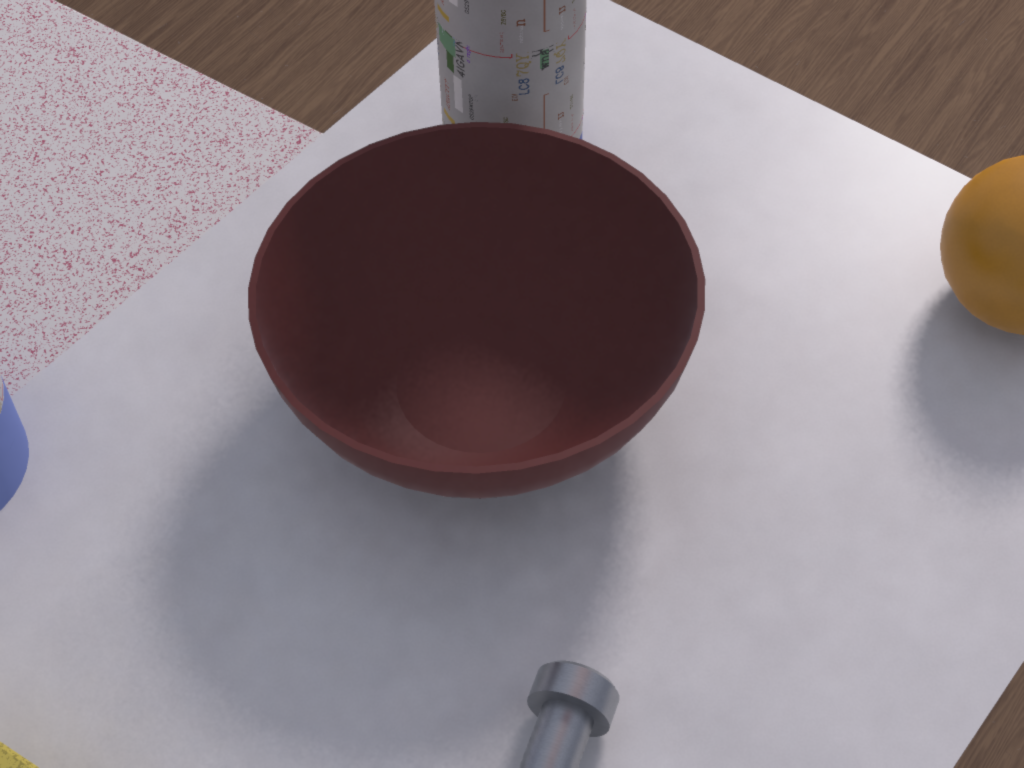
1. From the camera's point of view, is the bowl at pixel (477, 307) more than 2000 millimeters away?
Nope
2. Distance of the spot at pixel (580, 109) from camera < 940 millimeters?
Yep
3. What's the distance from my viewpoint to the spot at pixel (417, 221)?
Approx. 706 millimeters
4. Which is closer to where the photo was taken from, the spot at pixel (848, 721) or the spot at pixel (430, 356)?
The spot at pixel (848, 721)
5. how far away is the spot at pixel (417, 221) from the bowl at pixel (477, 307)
Approx. 45 millimeters
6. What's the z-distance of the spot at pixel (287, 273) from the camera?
Approx. 665 millimeters
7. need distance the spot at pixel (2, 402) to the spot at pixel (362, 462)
Approx. 150 millimeters
